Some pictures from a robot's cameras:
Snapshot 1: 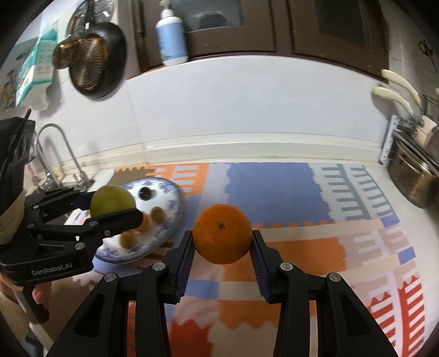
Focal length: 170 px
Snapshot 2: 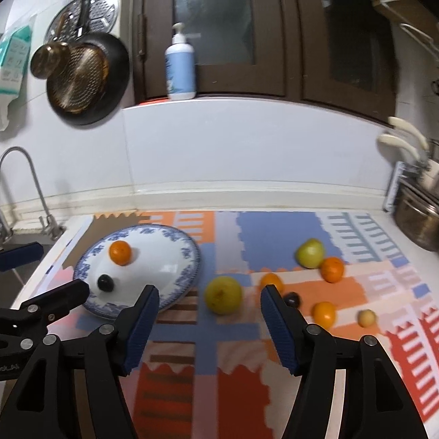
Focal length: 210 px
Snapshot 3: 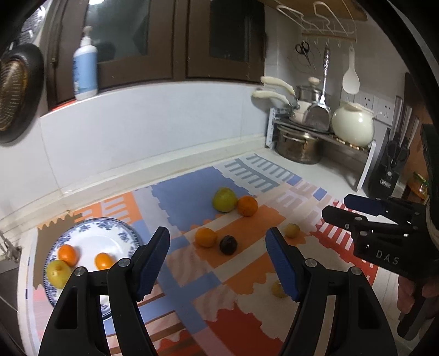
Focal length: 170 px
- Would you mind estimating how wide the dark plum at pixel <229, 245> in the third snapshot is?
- 3.0 cm
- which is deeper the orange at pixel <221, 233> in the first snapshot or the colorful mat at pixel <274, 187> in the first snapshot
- The colorful mat
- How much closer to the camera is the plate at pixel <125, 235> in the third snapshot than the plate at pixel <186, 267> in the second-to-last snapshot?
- 5.6 cm
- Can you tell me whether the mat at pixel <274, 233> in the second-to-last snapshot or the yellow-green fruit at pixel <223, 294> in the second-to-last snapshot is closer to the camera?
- The yellow-green fruit
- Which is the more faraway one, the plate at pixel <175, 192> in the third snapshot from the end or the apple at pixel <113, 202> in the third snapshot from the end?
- The plate
